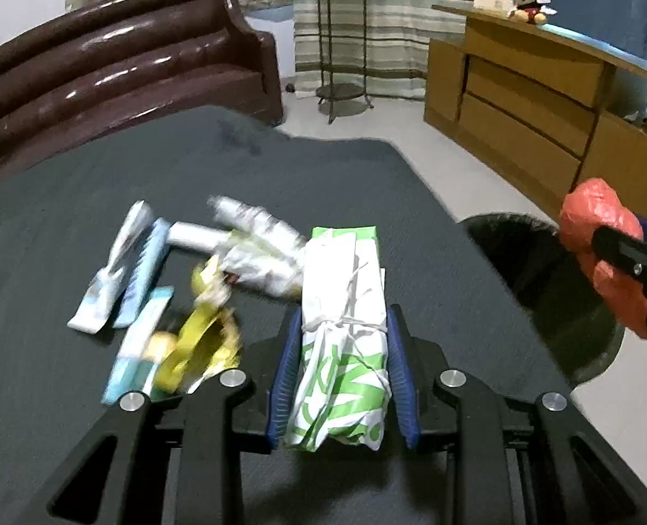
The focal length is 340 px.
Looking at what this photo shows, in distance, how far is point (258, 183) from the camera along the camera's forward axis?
0.281m

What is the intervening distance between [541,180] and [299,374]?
1.292 meters

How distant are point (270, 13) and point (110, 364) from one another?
2312 mm

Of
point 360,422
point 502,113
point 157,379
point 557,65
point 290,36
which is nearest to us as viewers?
point 360,422

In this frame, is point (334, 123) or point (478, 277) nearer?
point (478, 277)

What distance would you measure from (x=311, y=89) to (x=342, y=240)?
2.203 meters

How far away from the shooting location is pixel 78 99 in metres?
1.336

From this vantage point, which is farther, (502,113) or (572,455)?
(502,113)

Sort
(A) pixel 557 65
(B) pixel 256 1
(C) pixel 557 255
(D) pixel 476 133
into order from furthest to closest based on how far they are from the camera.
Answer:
(B) pixel 256 1 → (D) pixel 476 133 → (A) pixel 557 65 → (C) pixel 557 255

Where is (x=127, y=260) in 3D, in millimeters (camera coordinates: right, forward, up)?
(-134, 204, -1)

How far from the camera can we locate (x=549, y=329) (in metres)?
0.377

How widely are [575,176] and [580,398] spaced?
2.383ft

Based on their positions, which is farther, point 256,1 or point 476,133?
point 256,1

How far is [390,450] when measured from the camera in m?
0.132

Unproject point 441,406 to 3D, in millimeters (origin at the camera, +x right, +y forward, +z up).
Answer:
(27, 70, -34)

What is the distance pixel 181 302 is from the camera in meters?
0.197

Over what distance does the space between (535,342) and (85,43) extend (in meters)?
2.244

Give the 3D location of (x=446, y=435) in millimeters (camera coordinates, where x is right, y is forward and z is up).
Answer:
(25, 63, -38)

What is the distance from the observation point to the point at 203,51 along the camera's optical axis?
159.6 cm

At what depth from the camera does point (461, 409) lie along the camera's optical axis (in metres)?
0.065

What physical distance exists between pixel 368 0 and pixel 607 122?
153.9cm

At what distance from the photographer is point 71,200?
0.293 meters

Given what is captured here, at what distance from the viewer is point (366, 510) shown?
0.370 ft
